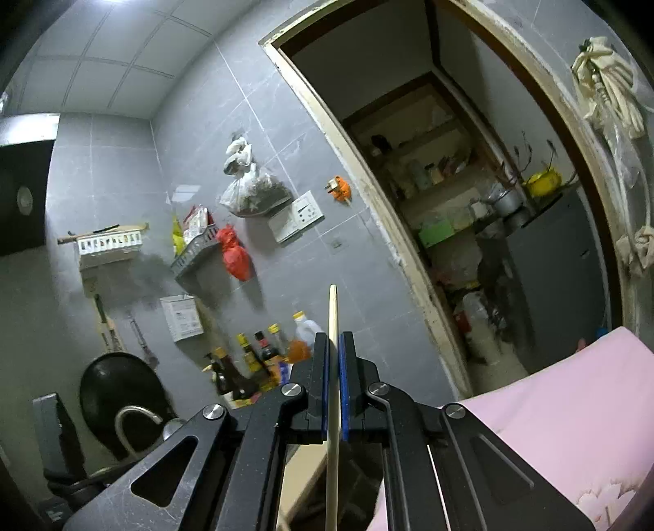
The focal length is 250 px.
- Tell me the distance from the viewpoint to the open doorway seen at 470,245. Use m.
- 1.643 metres
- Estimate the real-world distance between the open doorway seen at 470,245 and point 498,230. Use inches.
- 26.6 inches
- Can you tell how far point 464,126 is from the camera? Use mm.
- 1416 millimetres
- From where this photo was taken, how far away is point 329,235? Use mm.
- 698 millimetres
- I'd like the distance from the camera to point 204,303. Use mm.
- 935 millimetres
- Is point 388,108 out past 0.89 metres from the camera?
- yep
